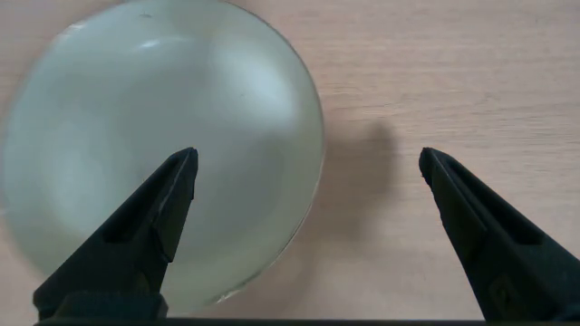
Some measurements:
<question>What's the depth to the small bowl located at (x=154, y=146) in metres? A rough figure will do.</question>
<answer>0.17 m</answer>
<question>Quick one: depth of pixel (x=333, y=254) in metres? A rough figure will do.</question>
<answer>0.15 m</answer>
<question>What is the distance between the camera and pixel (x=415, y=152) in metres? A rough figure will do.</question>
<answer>0.17 m</answer>
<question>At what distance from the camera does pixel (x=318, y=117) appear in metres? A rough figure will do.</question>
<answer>0.16 m</answer>
